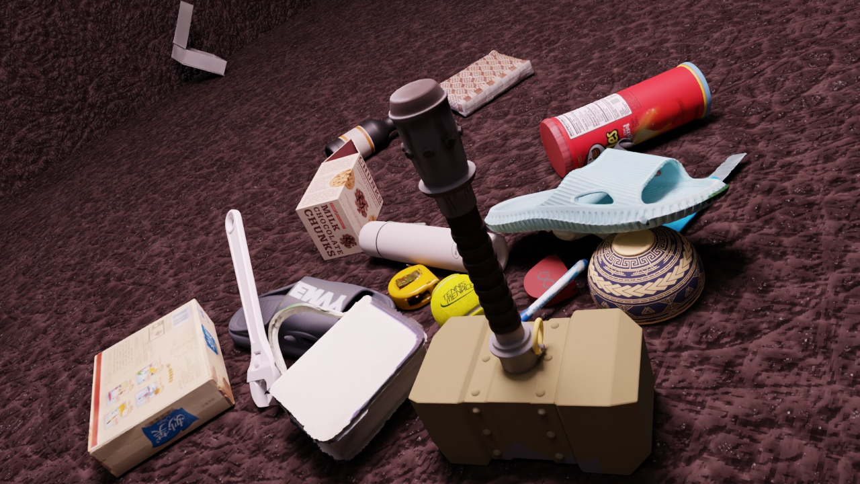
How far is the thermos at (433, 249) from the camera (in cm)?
80.6
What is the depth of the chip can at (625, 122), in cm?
85.4
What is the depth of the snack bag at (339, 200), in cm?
97.7
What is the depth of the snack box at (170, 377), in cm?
78.2
